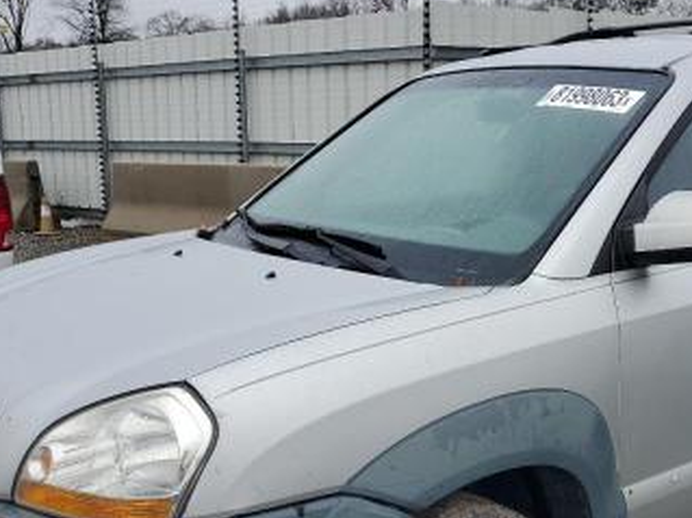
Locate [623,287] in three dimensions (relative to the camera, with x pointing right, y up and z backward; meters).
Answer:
(0.71, -0.07, -2.79)

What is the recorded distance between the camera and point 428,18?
11.2 meters

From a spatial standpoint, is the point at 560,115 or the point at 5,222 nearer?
the point at 560,115

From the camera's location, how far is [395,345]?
2.43 metres

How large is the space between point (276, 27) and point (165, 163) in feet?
6.77

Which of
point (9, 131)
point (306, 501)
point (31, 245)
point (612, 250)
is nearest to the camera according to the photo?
point (306, 501)

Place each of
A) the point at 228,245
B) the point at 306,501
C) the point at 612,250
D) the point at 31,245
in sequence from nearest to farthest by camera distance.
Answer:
1. the point at 306,501
2. the point at 612,250
3. the point at 228,245
4. the point at 31,245

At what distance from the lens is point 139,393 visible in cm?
230

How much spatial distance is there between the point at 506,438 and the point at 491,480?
8.5 inches

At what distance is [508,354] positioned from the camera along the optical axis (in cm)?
255

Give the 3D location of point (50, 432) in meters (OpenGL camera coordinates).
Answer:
(-0.59, -0.35, -2.32)

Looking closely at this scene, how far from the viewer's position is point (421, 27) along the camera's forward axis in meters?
11.6

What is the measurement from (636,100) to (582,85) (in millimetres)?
225

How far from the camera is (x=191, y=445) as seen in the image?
2.22 meters

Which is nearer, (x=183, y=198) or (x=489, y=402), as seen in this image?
(x=489, y=402)

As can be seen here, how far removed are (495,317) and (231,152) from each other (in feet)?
38.8

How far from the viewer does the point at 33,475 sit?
2.31m

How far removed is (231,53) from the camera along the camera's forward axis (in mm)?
14081

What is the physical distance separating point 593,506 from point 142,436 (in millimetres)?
1150

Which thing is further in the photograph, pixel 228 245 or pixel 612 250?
pixel 228 245

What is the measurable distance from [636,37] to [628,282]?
1.32m

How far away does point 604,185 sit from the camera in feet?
9.40

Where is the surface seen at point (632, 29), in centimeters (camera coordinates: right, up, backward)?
(103, 83, -400)
